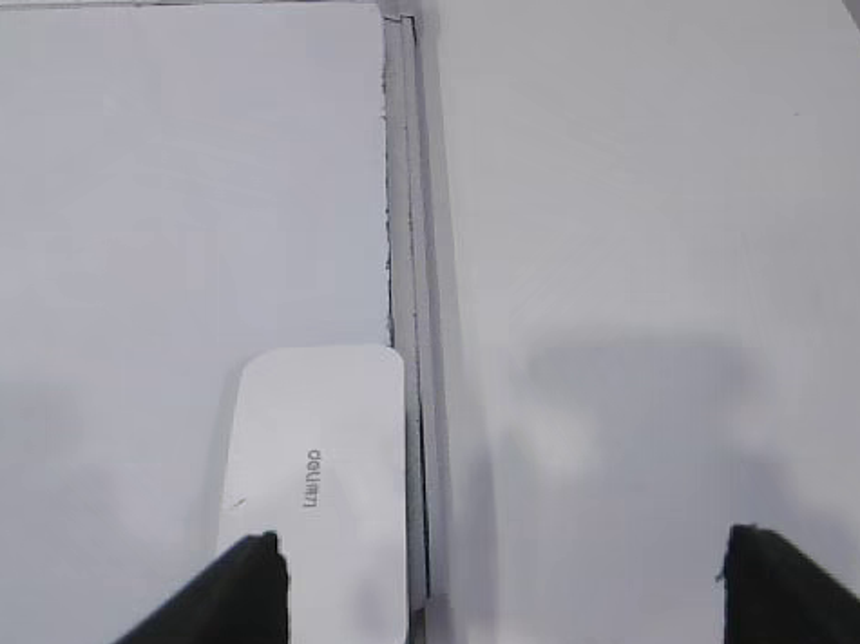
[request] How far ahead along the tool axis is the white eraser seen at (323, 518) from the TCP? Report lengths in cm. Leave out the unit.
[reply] 15.2
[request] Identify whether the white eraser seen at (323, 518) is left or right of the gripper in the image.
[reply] left
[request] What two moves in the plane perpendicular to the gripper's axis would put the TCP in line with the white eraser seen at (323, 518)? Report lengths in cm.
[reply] 5.7 left; 8.3 down
